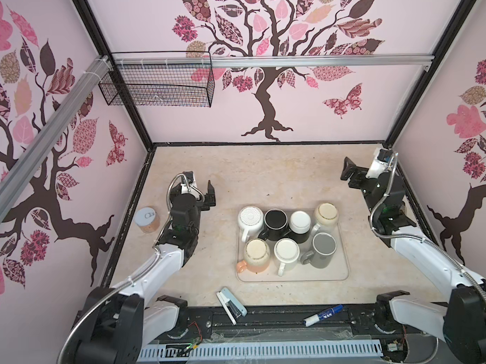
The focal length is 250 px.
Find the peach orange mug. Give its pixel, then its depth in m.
(257, 251), 0.801 m
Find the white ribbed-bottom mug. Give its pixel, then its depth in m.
(251, 219), 0.880 m
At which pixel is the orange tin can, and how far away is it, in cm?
(146, 218), 91.9 cm
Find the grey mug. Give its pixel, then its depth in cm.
(324, 245), 79.2 cm
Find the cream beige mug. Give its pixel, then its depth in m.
(326, 214), 0.889 m
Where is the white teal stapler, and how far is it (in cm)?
(234, 309), 76.1 cm
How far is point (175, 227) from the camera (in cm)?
65.5
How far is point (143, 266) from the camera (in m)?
0.514
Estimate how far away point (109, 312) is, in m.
0.457
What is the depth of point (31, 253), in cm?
62.7
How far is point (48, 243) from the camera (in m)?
0.676
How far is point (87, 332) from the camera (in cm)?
41.1
